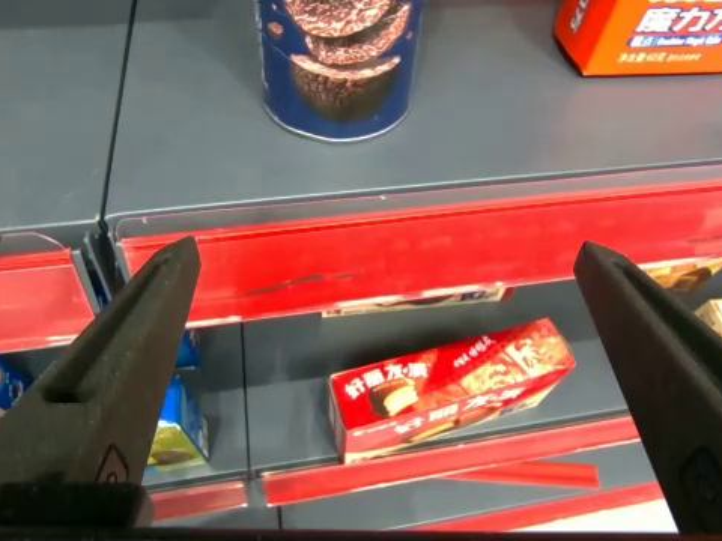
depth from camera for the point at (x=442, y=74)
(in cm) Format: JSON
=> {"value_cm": 24.3}
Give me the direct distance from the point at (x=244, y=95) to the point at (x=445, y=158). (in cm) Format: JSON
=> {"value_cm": 9.6}
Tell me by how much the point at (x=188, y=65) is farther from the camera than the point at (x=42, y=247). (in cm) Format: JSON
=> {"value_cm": 5.6}
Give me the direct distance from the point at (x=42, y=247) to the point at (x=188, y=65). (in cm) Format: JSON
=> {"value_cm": 11.1}
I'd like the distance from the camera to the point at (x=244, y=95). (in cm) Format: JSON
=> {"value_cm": 22.4}
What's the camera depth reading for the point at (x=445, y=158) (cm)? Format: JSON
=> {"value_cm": 21.1}
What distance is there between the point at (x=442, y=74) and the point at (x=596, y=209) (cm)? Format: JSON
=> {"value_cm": 9.8}
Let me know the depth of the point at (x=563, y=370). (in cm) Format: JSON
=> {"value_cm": 48.3}
